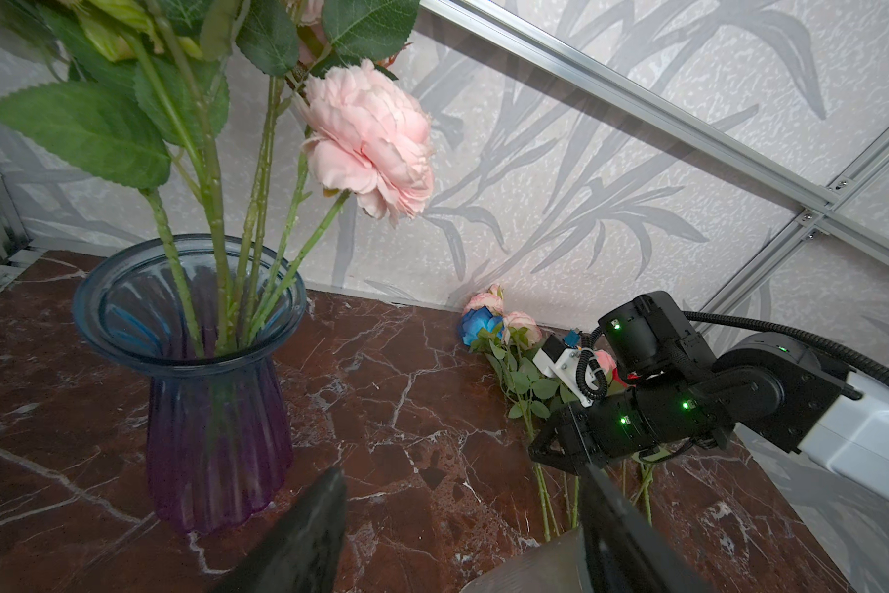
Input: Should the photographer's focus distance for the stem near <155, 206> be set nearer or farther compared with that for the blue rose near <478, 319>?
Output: nearer
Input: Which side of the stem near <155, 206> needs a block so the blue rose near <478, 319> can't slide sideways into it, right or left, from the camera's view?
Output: right
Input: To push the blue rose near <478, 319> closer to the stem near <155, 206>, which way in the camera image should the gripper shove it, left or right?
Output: left
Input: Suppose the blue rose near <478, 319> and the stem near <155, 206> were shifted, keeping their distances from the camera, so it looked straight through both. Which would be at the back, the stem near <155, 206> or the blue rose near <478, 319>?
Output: the blue rose
